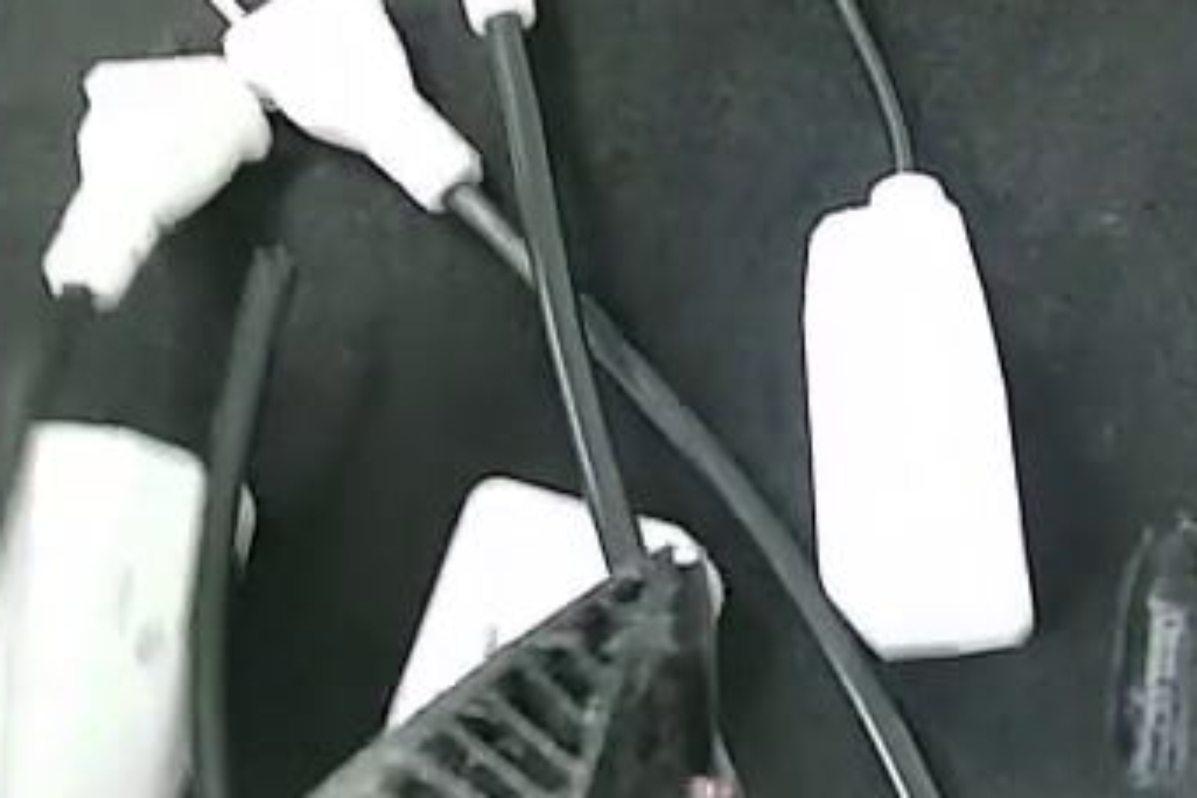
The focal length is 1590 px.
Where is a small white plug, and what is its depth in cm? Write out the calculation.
Pixel: (313, 47)
Endpoints: (287, 113), (401, 39)
Apparent span = sqrt((401 - 287)^2 + (113 - 39)^2) = 136 px
Real span: about 1.9 cm
Depth = focal length * real span / apparent span = 1590 * 1.9 / 136 = 22.2 cm
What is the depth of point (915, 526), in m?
0.175
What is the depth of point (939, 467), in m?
0.177
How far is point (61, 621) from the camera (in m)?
0.191
